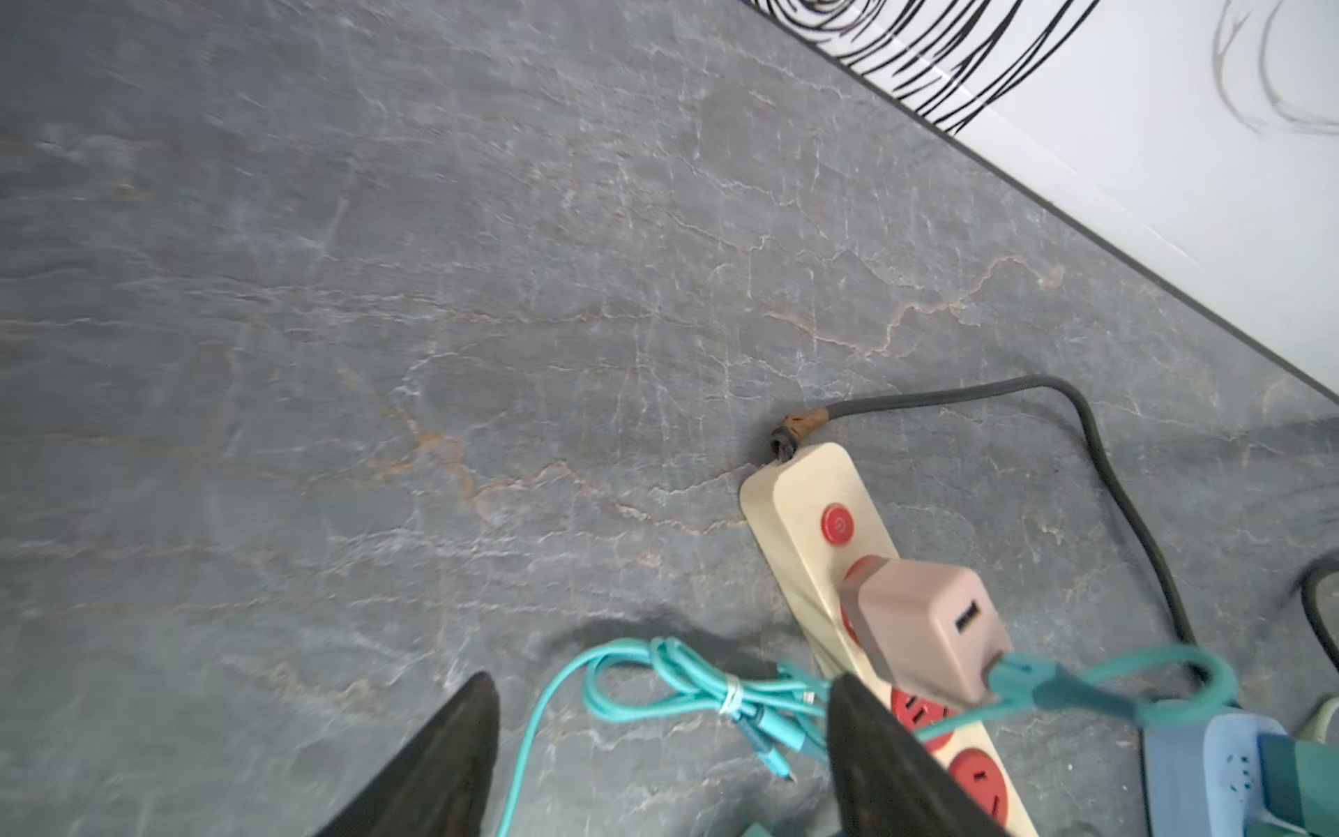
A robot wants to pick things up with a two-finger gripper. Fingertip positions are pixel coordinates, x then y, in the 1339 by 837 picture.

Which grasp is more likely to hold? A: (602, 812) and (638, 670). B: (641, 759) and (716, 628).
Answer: B

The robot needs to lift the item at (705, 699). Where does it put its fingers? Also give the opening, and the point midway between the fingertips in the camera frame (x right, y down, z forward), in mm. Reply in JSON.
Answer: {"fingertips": [[697, 734], [720, 642]], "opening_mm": 34, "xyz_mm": [18, 103, 194]}

